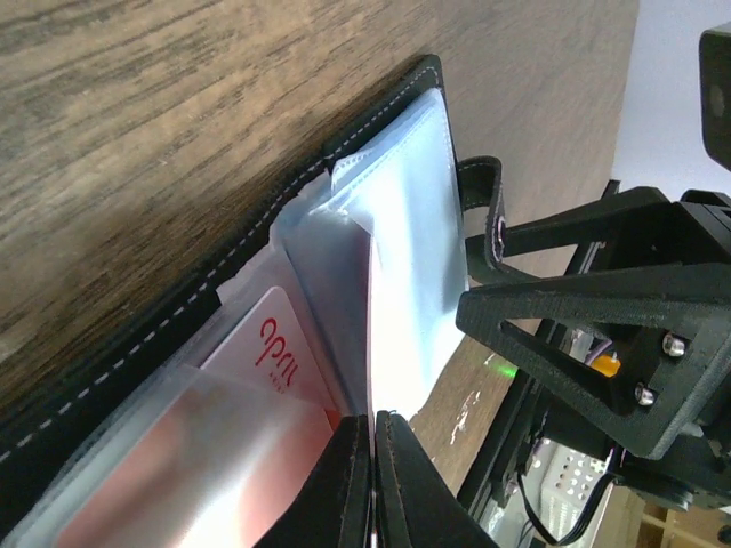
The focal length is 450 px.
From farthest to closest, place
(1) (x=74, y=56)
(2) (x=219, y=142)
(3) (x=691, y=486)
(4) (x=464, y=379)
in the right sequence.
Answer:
(3) (x=691, y=486), (4) (x=464, y=379), (2) (x=219, y=142), (1) (x=74, y=56)

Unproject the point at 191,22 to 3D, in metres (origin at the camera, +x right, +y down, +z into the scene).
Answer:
(-0.030, -0.042, 0.073)

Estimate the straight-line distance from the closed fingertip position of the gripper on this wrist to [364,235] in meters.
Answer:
0.047

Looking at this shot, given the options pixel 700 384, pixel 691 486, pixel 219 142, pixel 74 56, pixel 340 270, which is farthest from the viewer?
pixel 691 486

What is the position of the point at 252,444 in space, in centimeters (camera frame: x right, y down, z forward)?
(-2.5, 3.6, 9.5)

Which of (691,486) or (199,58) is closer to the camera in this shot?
(199,58)

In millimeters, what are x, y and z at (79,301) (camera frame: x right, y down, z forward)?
(-46, 4, 70)

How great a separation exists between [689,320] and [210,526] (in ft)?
0.423

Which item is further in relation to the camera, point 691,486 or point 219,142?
point 691,486

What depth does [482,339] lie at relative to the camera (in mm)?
156

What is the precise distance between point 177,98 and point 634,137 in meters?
0.579

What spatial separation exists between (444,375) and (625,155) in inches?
18.56

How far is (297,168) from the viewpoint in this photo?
3.97 inches

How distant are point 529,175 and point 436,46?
13.1 centimetres

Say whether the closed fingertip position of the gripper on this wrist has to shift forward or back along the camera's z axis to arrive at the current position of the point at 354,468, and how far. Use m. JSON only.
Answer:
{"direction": "back", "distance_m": 0.026}

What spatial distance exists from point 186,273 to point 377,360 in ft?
0.198

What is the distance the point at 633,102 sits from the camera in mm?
495

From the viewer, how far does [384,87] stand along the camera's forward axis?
120 millimetres

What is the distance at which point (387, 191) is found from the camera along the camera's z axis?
0.112 metres

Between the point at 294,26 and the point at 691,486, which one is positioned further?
the point at 691,486

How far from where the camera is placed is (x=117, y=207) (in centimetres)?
7.1

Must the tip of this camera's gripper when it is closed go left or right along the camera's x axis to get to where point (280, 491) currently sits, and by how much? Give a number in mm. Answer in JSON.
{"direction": "left", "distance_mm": 22}

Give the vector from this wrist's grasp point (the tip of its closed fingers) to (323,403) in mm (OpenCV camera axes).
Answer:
(-13, -2, 20)

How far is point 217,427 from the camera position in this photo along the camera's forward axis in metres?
0.086

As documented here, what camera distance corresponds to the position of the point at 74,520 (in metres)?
0.064

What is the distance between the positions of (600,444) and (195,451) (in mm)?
377

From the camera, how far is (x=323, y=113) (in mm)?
104
